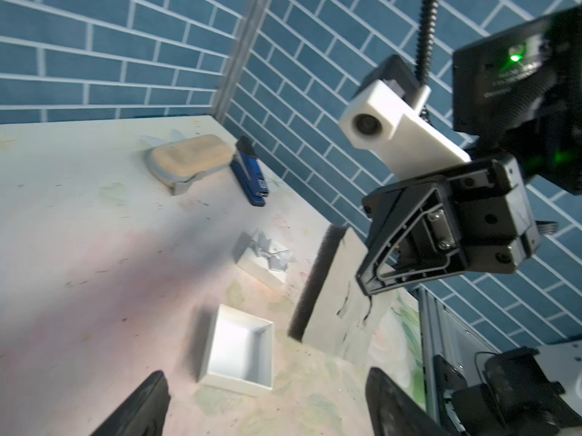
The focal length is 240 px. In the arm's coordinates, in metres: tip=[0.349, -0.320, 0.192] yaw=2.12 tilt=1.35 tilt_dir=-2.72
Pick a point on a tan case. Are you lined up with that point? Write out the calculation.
Tan case: at (188, 159)
Where the gripper would land if it went straight down: below the picture
Offset right in the picture ≈ -0.072 m
Offset up in the picture ≈ 0.340 m
Picture right, in the arm's axes = (cos(yaw), sin(yaw)) = (cos(2.12), sin(2.12)) = (-0.522, 0.853)
Picture up, in the arm's axes = (-sin(yaw), cos(yaw)) = (-0.853, -0.522)
Move = offset right × picture right + offset up × picture up = -0.072 × (-0.522, 0.853) + 0.340 × (-0.853, -0.522) = (-0.252, -0.239) m
New position = tip + move = (0.349, -0.320) + (-0.252, -0.239) = (0.097, -0.559) m
Length of the move = √((-0.252)² + (-0.239)²) = 0.347 m
Lined up (within 0.02 m)? 0.347 ≥ 0.02, so no
